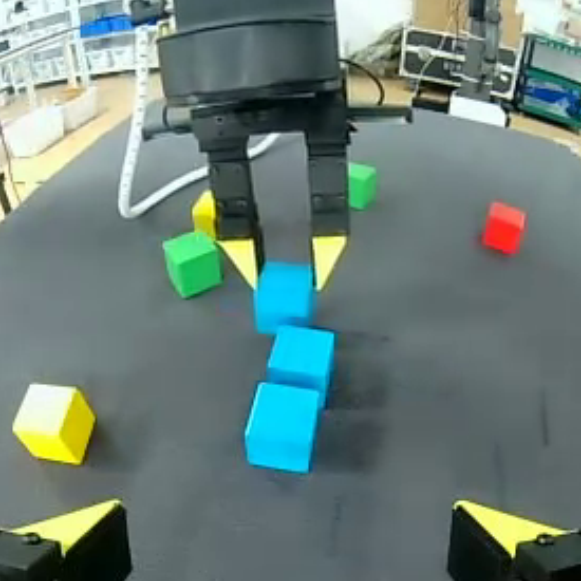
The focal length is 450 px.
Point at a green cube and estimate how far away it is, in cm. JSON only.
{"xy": [191, 252], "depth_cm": 28.3}
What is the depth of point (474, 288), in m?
0.313
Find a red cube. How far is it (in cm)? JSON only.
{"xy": [505, 225], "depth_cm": 32.9}
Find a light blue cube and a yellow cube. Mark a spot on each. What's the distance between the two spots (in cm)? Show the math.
Light blue cube: pixel (284, 419), depth ≈ 20.0 cm
Yellow cube: pixel (53, 421), depth ≈ 19.1 cm
Difference in the image plane ≈ 11.3 cm
Depth difference = 20.0 − 19.1 = 0.9 cm
Straight-line distance = √(difference in the image plane² + depth difference²) = √(11.3² + 0.9²) = 11.3 cm
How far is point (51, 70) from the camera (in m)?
3.429
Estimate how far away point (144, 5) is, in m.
0.162
